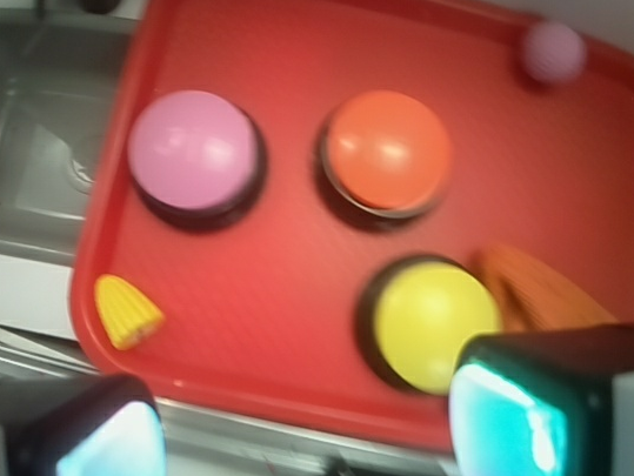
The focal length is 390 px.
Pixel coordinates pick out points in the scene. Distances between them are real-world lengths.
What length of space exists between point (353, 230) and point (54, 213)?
0.664ft

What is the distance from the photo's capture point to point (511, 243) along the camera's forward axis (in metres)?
0.266

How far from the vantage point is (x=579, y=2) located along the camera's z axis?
273 mm

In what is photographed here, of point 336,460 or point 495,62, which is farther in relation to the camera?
point 495,62

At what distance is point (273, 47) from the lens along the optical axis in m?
0.277

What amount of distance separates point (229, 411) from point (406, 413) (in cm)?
10.9

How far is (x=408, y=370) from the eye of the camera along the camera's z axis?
0.220m

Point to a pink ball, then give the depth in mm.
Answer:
[551, 51], 269 mm

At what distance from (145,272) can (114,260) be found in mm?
20

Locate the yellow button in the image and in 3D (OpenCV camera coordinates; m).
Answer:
[434, 323], at (0.068, 0.049, 0.221)

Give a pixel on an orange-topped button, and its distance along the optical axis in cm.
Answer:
(387,152), 23.5 cm

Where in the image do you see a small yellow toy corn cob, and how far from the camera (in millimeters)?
(125, 310), 217 millimeters

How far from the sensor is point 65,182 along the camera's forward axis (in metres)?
0.258

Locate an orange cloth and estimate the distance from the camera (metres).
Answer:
(538, 293), 0.239 metres

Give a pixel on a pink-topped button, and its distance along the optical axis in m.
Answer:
[192,152], 0.223 m

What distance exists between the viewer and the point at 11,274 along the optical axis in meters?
0.243

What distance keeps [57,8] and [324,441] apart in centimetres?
36.5

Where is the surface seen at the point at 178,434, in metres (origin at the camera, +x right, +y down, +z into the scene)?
(-0.084, 0.119, 0.223)

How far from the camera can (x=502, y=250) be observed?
25.7 centimetres

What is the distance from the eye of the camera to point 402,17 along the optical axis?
28.9 cm

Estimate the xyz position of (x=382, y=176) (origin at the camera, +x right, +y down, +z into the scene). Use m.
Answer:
(0.039, -0.037, 0.235)
